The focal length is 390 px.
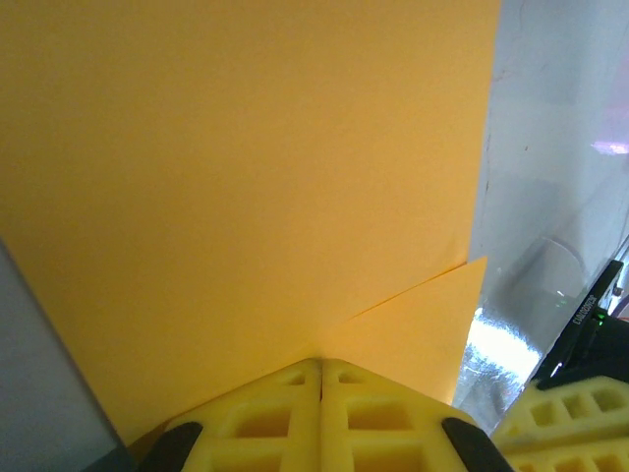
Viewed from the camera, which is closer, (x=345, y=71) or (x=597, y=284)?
(x=345, y=71)

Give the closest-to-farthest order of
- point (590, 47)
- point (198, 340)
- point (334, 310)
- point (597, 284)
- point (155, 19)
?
point (155, 19) → point (198, 340) → point (334, 310) → point (590, 47) → point (597, 284)

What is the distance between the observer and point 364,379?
79 millimetres

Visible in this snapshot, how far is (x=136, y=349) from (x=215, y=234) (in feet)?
0.071

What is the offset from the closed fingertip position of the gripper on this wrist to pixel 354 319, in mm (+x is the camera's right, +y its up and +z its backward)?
(8, 14, -5)

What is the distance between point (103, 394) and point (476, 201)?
0.375 ft

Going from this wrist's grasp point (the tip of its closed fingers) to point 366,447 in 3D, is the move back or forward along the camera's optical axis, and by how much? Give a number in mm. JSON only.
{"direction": "back", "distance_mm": 35}

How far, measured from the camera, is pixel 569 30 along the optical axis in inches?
5.34

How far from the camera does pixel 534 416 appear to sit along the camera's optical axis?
0.526ft

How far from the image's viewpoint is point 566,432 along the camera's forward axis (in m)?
0.147

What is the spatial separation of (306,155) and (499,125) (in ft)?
0.264

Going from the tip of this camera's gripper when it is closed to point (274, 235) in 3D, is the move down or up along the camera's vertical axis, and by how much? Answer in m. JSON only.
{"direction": "up", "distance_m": 0.035}

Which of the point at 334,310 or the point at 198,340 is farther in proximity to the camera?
the point at 334,310

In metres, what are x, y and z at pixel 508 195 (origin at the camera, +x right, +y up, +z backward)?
(0.073, 0.015, -0.144)

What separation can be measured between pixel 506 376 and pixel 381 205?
7.93 inches

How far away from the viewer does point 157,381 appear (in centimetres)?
6.5

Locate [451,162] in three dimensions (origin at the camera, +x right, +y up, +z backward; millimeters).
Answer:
(38, 20, -107)

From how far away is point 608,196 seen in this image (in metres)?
0.277

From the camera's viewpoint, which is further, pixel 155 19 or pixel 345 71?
pixel 345 71

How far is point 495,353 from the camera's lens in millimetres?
201

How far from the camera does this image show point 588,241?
0.914 feet

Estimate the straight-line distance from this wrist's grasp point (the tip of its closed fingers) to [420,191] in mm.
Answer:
54

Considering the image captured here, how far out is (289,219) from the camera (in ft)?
0.240

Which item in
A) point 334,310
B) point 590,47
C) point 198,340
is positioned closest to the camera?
point 198,340

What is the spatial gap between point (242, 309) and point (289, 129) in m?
0.034

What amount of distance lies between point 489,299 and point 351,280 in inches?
3.96

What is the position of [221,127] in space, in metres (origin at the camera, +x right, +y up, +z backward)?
(-0.014, 0.016, -0.058)
